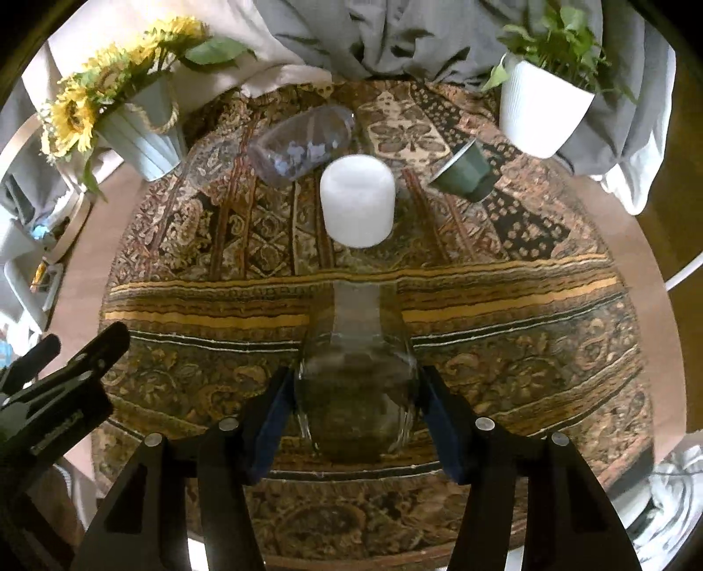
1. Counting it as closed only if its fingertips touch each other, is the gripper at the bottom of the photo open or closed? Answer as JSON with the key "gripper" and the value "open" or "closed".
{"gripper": "open"}
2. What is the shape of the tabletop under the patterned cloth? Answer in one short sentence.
The tabletop is rounded.
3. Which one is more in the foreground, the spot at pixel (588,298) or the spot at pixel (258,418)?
spot at pixel (258,418)
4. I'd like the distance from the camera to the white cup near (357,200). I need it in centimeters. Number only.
19.1
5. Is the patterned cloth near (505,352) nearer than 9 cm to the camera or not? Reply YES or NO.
NO
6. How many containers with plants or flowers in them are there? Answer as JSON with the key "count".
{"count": 2}
